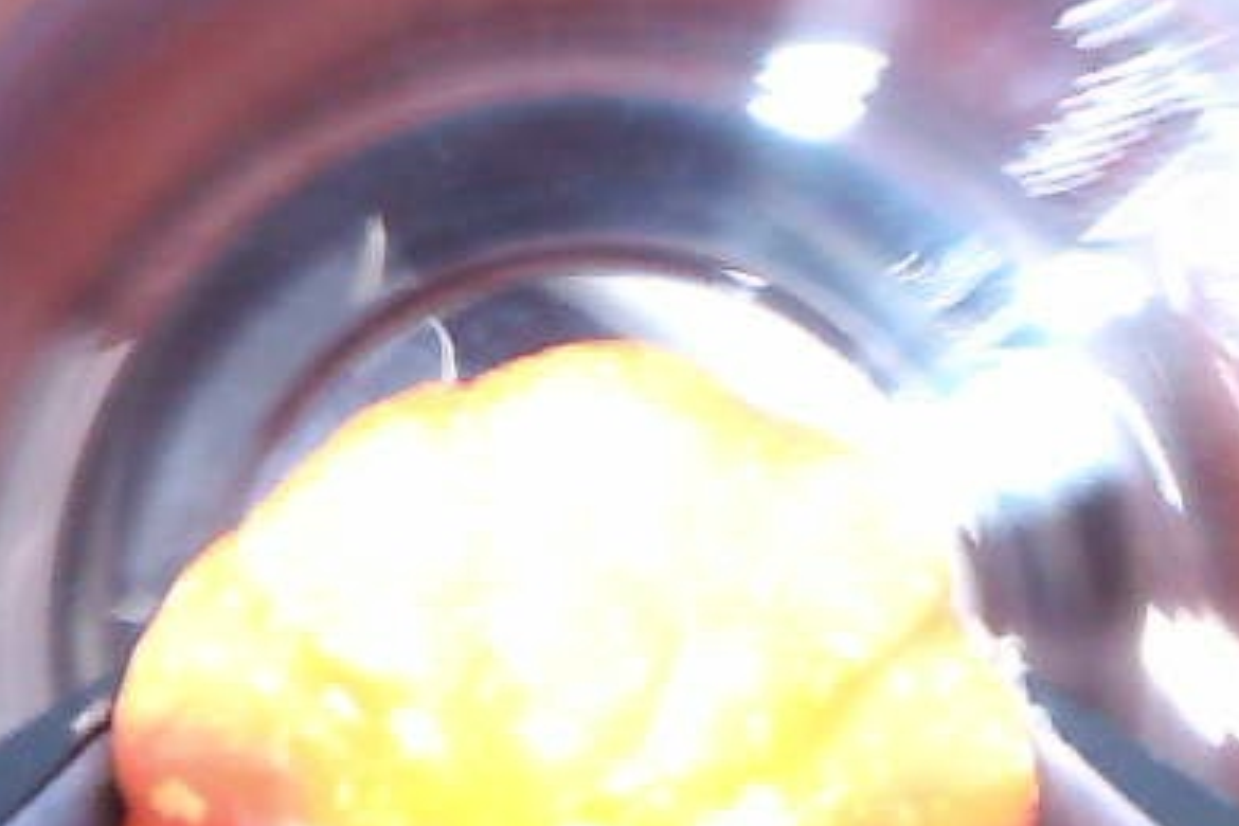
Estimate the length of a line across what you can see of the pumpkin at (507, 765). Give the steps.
True span ≈ 7.0 cm
Endpoints: (115, 765), (1030, 765)
Span in the image = 1030 - 115 = 915 px
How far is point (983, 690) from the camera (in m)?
0.108
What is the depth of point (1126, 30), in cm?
17.4
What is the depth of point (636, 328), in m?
0.237
